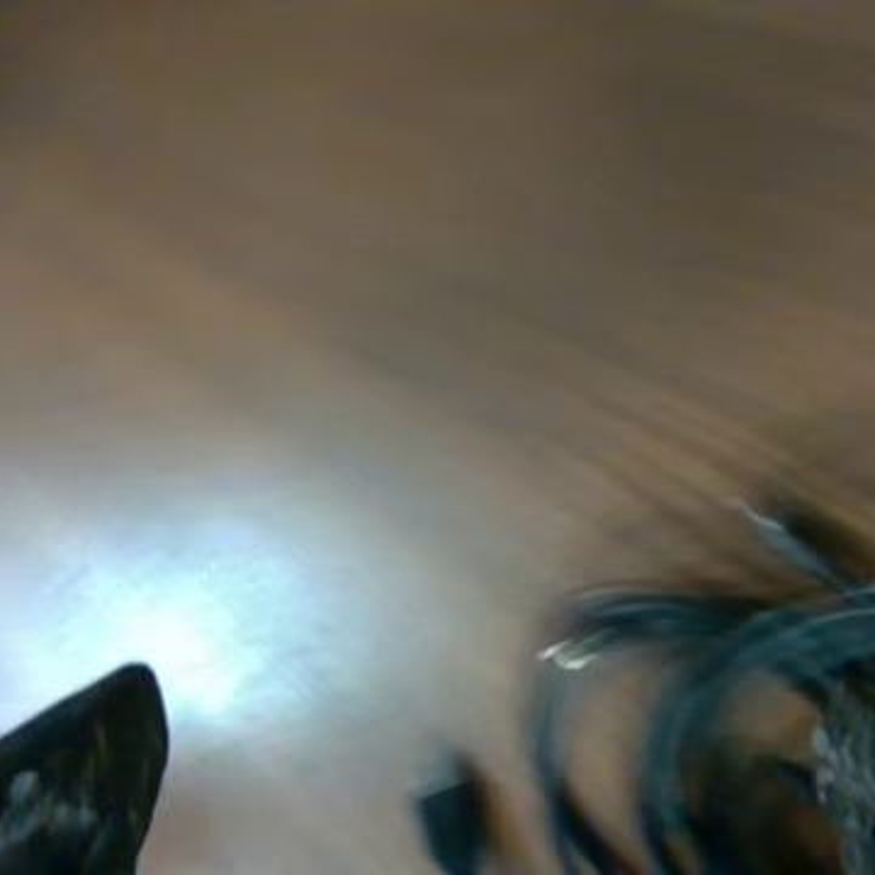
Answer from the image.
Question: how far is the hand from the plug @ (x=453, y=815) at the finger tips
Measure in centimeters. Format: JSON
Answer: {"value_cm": 21}

